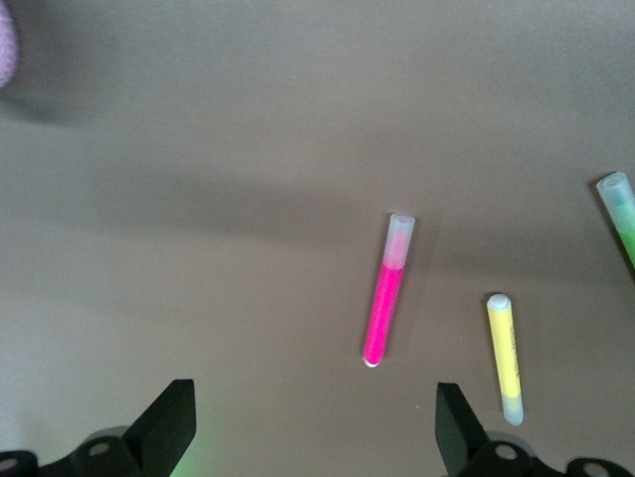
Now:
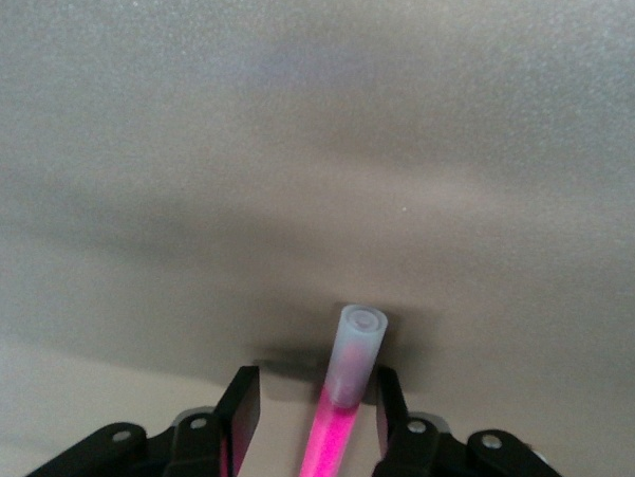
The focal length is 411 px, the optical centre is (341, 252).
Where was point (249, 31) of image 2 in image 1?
[346, 83]
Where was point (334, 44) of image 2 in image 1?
[384, 86]
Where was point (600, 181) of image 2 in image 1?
[511, 137]
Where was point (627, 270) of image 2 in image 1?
[532, 181]
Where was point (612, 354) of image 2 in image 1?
[534, 228]
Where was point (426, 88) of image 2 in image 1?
[426, 102]
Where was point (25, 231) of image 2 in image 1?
[226, 188]
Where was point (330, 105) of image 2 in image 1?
[383, 113]
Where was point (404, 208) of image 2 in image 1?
[420, 159]
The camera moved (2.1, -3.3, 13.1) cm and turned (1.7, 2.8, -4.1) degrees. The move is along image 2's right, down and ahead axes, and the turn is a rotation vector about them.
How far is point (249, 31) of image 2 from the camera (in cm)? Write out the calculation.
Match in image 1: (346, 83)
Lens distortion: small
Corrected for the turn = (346, 83) rotated by (-1.7, -2.8, 4.1) degrees = (337, 97)
Parallax in x = 337 - 249 = 88 px
Pixels from centre = 337 - 341 = -4 px
Depth = (focal length * move right - pixels from centre * move ahead) / parallax = (411 * 2.1 - (-4) * 13.1) / 88 = (863.1 - (-52.4)) / 88 = 915.5 / 88 = 10.4 cm
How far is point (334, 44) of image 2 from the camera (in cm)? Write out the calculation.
Match in image 1: (384, 86)
Lens distortion: small
Corrected for the turn = (384, 86) rotated by (-1.7, -2.8, 4.1) degrees = (375, 103)
Parallax in y = 103 - 44 = 59 px
Pixels from centre = 103 - 252 = -149 px
Depth = (focal length * move down - pixels from centre * move ahead) / parallax = (411 * (-3.3) - (-149) * 13.1) / 59 = (-1356.3 - (-1951.9)) / 59 = 595.6 / 59 = 10.1 cm
